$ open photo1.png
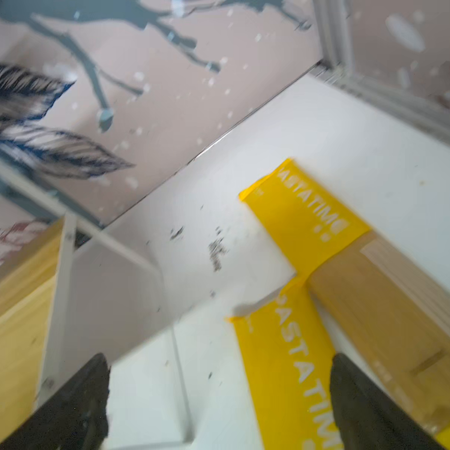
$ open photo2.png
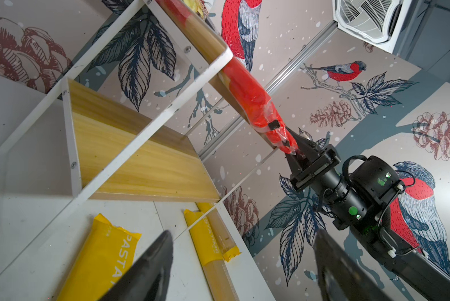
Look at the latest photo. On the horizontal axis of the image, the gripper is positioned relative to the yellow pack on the right.
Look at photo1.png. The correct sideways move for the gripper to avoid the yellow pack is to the left.
